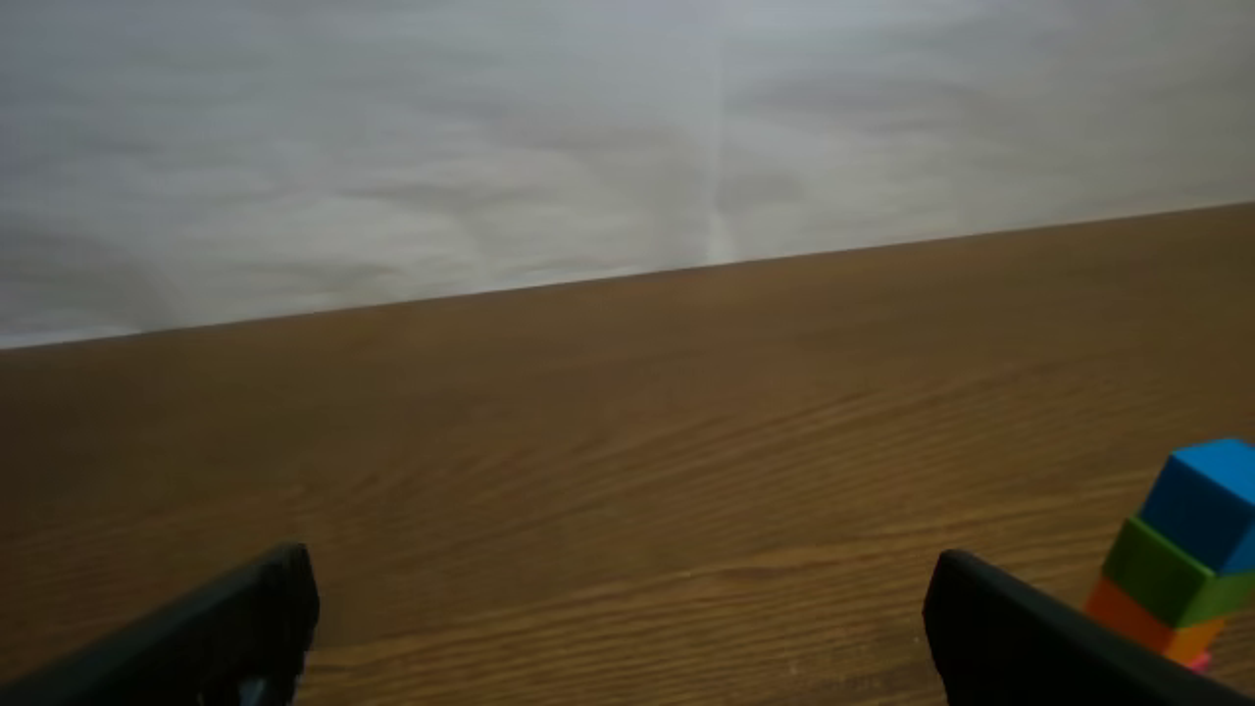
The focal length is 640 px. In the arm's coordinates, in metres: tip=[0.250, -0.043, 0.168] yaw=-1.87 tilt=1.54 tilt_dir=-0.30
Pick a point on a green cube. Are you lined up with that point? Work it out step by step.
Green cube: at (1169, 571)
Spot straight below the gripper: below the picture
Gap right in the picture ≈ 0.176 m
Gap up in the picture ≈ 0.093 m
Picture right, in the arm's axes = (cos(yaw), sin(yaw)) = (cos(-1.87), sin(-1.87)) = (-0.295, -0.956)
Picture up, in the arm's axes = (-sin(yaw), cos(yaw)) = (0.956, -0.295)
Move = gap right × picture right + gap up × picture up = 0.176 × (-0.295, -0.956) + 0.093 × (0.956, -0.295) = (0.037, -0.196) m
Target = tip + move = (0.250, -0.043) + (0.037, -0.196) = (0.287, -0.239) m
Distance to move = √(0.037² + (-0.196)²) = 0.199 m
Lined up (within 0.02 m)? 0.199 ≥ 0.02, so no
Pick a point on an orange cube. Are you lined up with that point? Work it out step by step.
Orange cube: at (1148, 624)
Spot straight below the gripper: below the picture
Gap right in the picture ≈ 0.177 m
Gap up in the picture ≈ 0.091 m
Picture right, in the arm's axes = (cos(yaw), sin(yaw)) = (cos(-1.87), sin(-1.87)) = (-0.295, -0.956)
Picture up, in the arm's axes = (-sin(yaw), cos(yaw)) = (0.956, -0.295)
Move = gap right × picture right + gap up × picture up = 0.177 × (-0.295, -0.956) + 0.091 × (0.956, -0.295) = (0.035, -0.196) m
Target = tip + move = (0.250, -0.043) + (0.035, -0.196) = (0.285, -0.239) m
Distance to move = √(0.035² + (-0.196)²) = 0.199 m
Lined up (within 0.02 m)? 0.199 ≥ 0.02, so no
